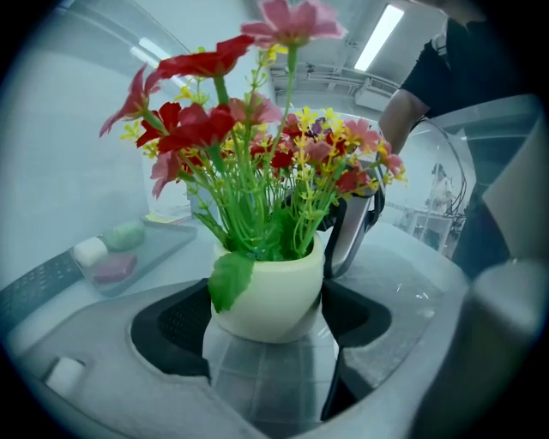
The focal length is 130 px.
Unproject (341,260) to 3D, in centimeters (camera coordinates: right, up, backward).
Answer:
(6.6, -4.1, -10.9)

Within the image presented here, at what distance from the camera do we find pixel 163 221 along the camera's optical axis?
0.365 meters

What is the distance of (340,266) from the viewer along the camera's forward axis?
0.109m

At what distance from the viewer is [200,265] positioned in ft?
0.650

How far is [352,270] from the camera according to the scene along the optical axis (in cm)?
19.0

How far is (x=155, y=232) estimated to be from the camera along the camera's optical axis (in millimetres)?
294

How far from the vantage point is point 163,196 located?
0.498m

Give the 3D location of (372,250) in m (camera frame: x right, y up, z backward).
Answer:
(0.239, -0.082, -0.254)

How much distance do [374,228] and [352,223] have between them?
1.329 ft

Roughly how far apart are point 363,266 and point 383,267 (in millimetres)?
44

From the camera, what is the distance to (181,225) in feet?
1.137

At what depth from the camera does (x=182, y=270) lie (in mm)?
181

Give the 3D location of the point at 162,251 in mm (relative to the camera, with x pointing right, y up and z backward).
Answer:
(-231, -76, -223)

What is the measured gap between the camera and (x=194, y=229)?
1.107 feet
